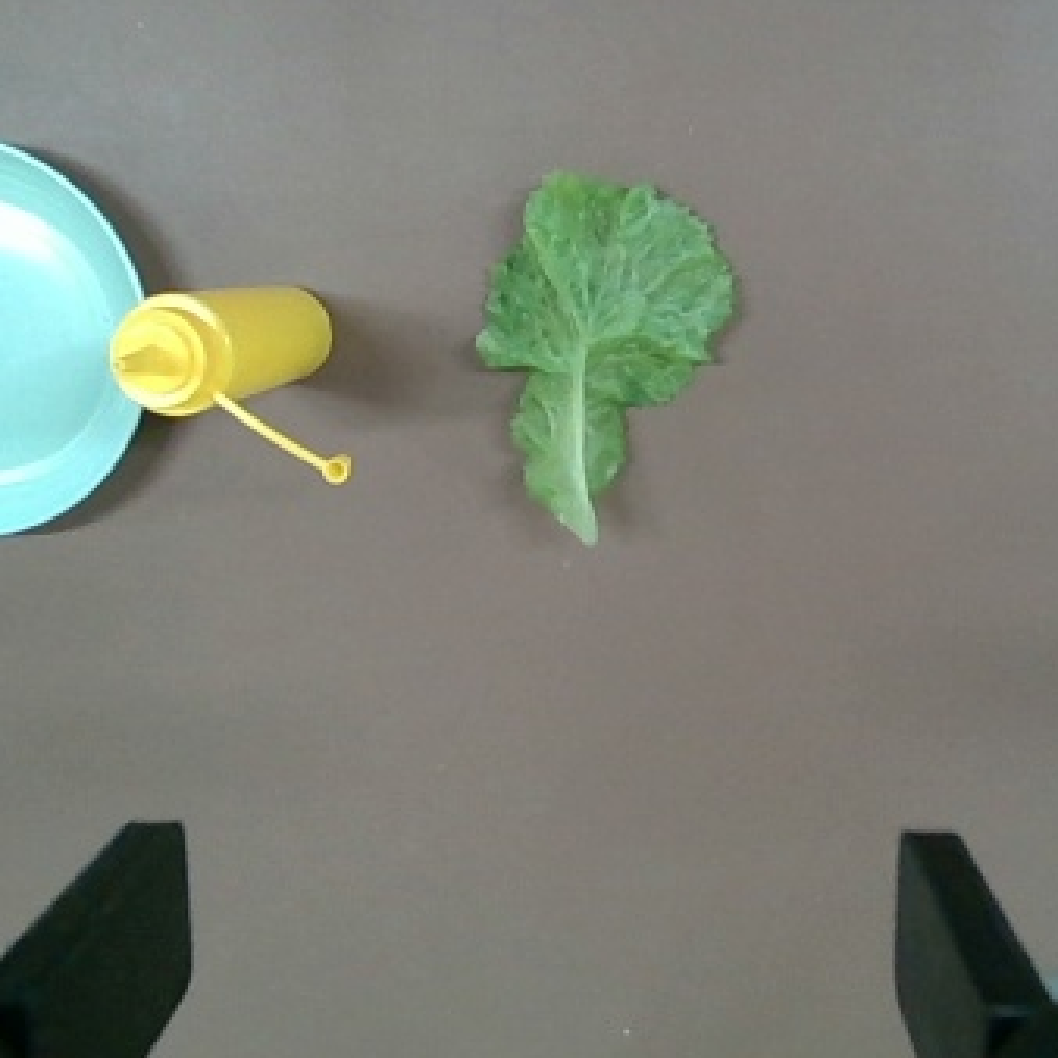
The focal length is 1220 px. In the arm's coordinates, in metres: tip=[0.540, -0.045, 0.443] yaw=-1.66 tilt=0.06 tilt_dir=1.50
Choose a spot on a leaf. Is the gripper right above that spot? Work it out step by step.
Leaf: at (608, 305)
Where the gripper would land: (653, 435)
Error right in the picture ≈ -0.020 m
Error up in the picture ≈ 0.065 m
Picture right, in the arm's axes = (cos(yaw), sin(yaw)) = (cos(-1.66), sin(-1.66)) = (-0.089, -0.996)
Picture up, in the arm's axes = (-sin(yaw), cos(yaw)) = (0.996, -0.089)
Move = error right * picture right + error up * picture up = -0.020 * (-0.089, -0.996) + 0.065 * (0.996, -0.089) = (0.067, 0.014) m
Goal = tip + move = (0.540, -0.045) + (0.067, 0.014) = (0.607, -0.031) m
Length of the move = sqrt(0.067^2 + 0.014^2) = 0.068 m
Lined up (within 0.02 m)? 0.068 >= 0.02, so no
